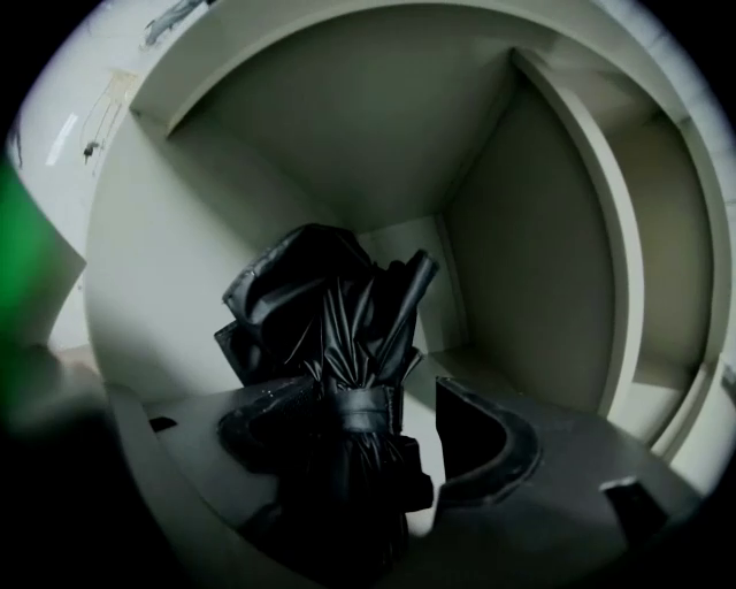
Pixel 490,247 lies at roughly 18 cm from the camera.
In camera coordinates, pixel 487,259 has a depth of 20 cm.
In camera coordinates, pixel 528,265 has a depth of 12 cm.
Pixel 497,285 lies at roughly 19 cm from the camera.
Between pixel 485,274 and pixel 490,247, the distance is 4 cm.
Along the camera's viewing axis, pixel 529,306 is 13 cm out.
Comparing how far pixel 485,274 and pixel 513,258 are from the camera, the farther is pixel 485,274.
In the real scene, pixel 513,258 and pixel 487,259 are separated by 6 cm, point to point.
